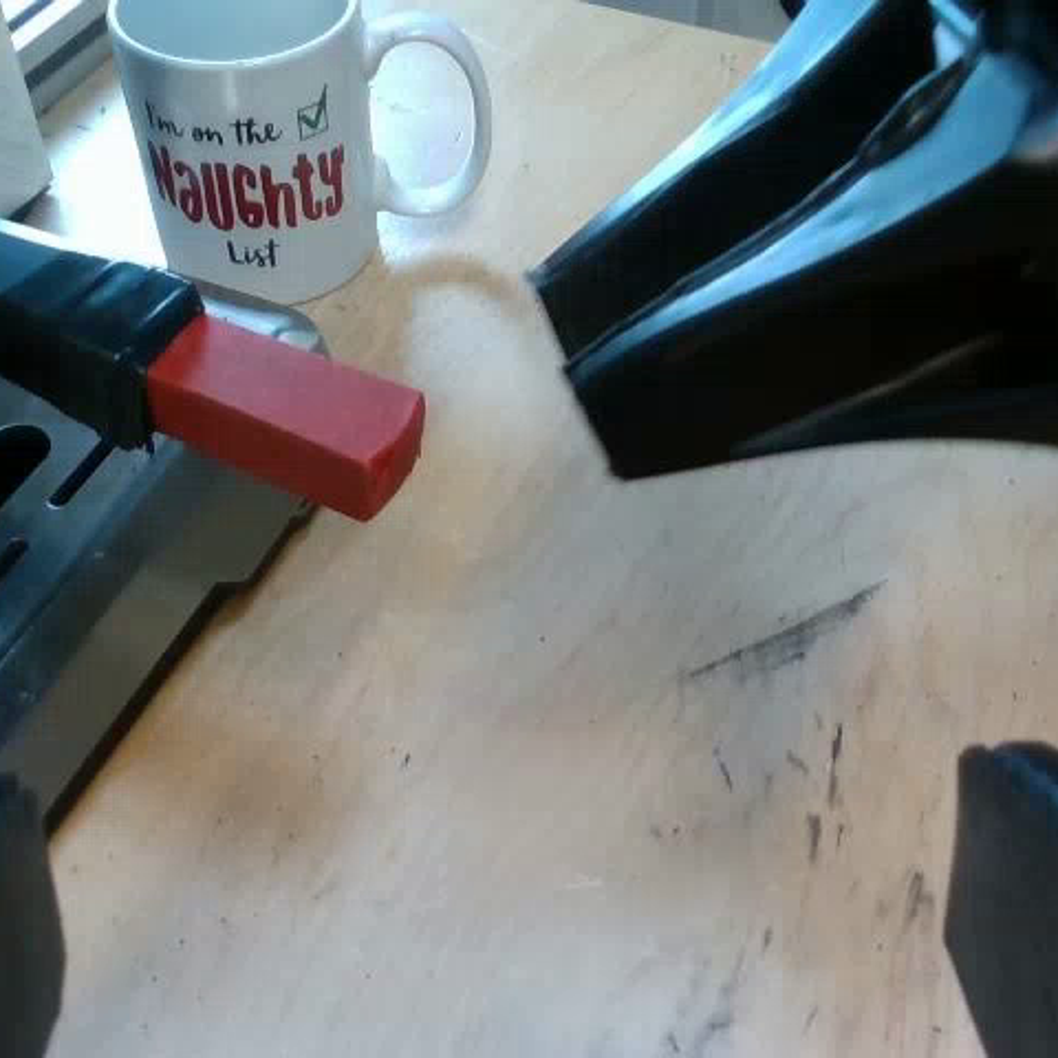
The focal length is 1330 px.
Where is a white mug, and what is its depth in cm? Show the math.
Location: (250, 144)
Edge pixels: (139, 152), (488, 152)
Size in pixels = 488 − 139 = 349 px
Real size ≈ 12.2 cm
Depth = focal length × real size ÷ size in pixels = 1330 × 12.2 ÷ 349 = 46.5 cm
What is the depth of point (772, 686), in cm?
37.4
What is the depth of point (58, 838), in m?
0.346
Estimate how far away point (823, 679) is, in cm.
37.6
